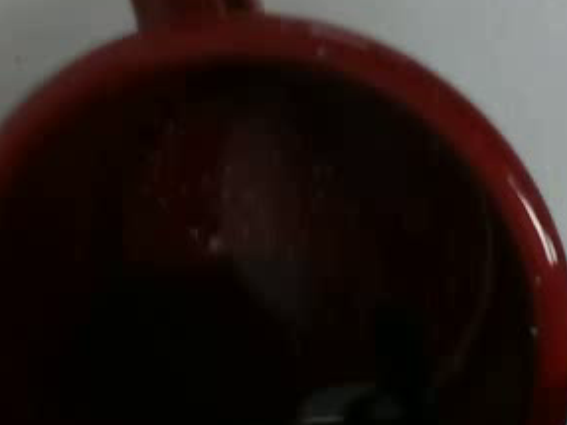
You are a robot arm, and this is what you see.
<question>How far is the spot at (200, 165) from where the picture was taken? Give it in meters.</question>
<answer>About 0.242 m from the camera.</answer>
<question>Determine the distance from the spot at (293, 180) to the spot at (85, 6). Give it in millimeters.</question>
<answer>It's about 64 mm.</answer>
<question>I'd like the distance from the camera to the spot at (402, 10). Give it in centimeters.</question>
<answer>I'd say 25.9 cm.</answer>
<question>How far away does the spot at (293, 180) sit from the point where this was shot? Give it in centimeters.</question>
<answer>Looks like 24.2 cm.</answer>
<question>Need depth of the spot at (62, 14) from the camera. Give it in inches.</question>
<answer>I'd estimate 10.5 in.</answer>
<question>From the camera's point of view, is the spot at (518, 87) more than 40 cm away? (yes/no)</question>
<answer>No</answer>
